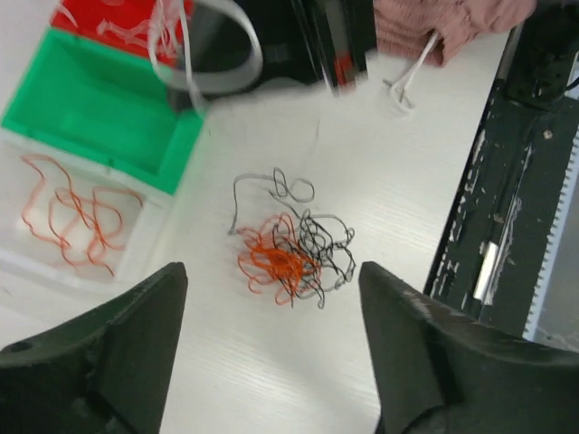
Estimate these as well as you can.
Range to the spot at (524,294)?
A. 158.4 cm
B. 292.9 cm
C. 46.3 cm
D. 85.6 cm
C
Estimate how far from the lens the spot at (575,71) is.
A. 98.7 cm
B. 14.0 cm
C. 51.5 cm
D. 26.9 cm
C
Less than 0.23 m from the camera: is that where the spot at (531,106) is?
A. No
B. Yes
A
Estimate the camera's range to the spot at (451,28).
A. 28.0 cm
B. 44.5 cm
B
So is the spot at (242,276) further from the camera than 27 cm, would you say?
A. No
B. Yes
B
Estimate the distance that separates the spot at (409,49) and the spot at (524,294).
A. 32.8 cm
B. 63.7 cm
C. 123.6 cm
A
